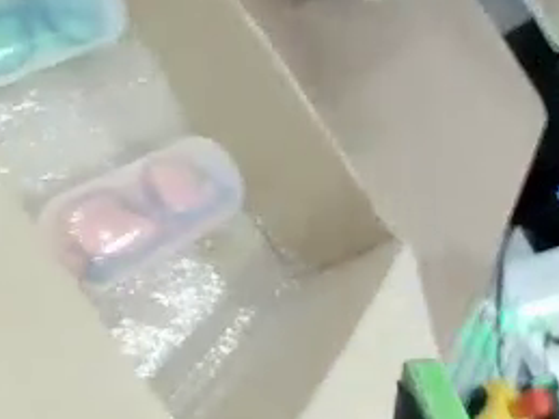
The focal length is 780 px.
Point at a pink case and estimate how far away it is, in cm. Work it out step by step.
Position in the image: (137, 212)
Endpoints: (125, 165), (166, 258)
Size in the image = sqrt((166 - 125)^2 + (258 - 165)^2) = 102 px
True size: about 6.5 cm
Distance from the camera = focal length * true size / size in the image = 780 * 6.5 / 102 = 49.7 cm
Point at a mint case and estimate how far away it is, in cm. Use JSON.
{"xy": [20, 31], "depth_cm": 46.0}
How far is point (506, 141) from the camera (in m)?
0.969
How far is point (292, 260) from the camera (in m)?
0.574
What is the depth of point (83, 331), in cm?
32.3
